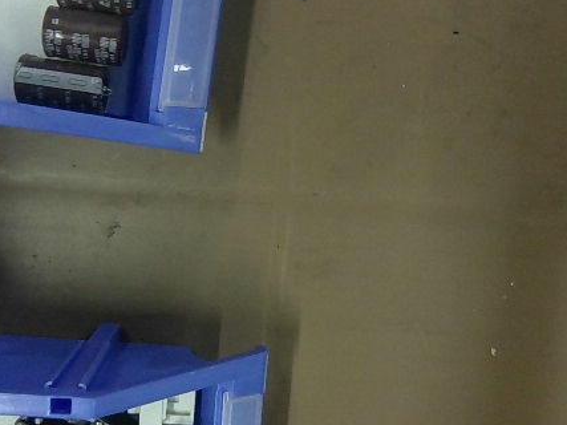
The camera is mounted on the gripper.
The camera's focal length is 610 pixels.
nearer to lens (the point at (x=328, y=96) / the switch bin located at (x=69, y=380)) ... switch bin located at (x=69, y=380)
depth of the point at (x=134, y=191) (meters) ... 0.415
distance from camera to the cells located at (x=77, y=35) (meters) ... 0.363
est. distance the switch bin located at (x=69, y=380) to the cells located at (x=77, y=35) (meters) ... 0.202
